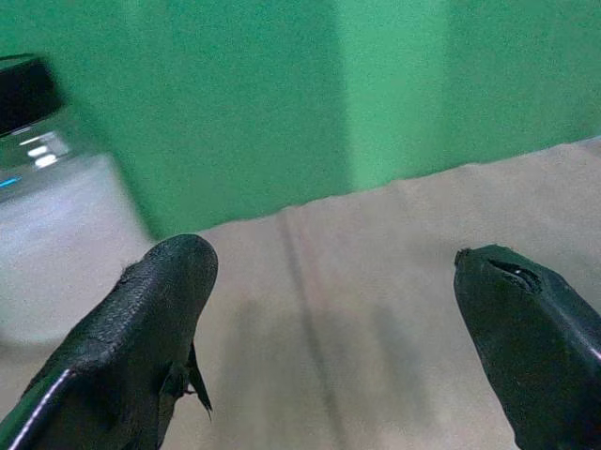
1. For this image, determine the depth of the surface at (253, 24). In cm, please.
About 25.6 cm.
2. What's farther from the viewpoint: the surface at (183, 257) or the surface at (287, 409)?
The surface at (287, 409).
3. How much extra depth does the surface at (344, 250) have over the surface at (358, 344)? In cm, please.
7.5 cm behind.
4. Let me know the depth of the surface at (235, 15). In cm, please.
Close to 24.9 cm.
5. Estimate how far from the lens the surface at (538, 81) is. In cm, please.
The surface at (538, 81) sits about 33.2 cm away.
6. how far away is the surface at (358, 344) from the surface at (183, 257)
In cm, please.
Approximately 17.5 cm.
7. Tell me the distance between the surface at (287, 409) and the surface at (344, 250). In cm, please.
Around 13.6 cm, point to point.
